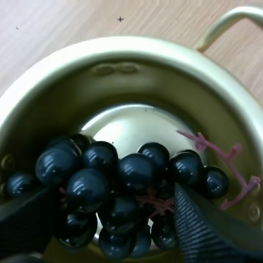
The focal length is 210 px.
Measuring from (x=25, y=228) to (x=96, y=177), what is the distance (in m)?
0.034

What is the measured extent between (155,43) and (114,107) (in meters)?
0.075

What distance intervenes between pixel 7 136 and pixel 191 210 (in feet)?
0.338

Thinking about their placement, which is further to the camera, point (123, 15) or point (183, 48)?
point (123, 15)

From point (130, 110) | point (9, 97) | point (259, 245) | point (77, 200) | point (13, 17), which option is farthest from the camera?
point (13, 17)

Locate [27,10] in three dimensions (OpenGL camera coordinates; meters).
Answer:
(-0.095, 0.110, -0.196)

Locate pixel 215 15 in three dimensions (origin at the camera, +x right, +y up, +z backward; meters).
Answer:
(0.073, 0.101, -0.181)

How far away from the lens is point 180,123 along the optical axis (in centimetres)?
17.1

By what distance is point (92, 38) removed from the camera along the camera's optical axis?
18.9 cm

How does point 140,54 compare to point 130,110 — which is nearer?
point 140,54

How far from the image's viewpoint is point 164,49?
10.6 cm

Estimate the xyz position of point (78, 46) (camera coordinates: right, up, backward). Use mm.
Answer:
(-28, 45, -115)

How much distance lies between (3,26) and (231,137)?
0.703 ft

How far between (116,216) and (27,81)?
8.4 cm

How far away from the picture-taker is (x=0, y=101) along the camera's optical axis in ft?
0.381

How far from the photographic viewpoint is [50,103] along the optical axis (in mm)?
133

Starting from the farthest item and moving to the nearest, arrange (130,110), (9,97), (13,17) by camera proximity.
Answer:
(13,17), (130,110), (9,97)

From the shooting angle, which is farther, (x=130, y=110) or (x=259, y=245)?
(x=130, y=110)

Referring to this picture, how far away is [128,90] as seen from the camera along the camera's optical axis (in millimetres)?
155

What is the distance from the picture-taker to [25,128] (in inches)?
5.03

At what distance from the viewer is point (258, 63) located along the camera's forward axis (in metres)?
0.174

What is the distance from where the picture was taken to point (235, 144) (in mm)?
122

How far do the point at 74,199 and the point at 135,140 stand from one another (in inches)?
3.47
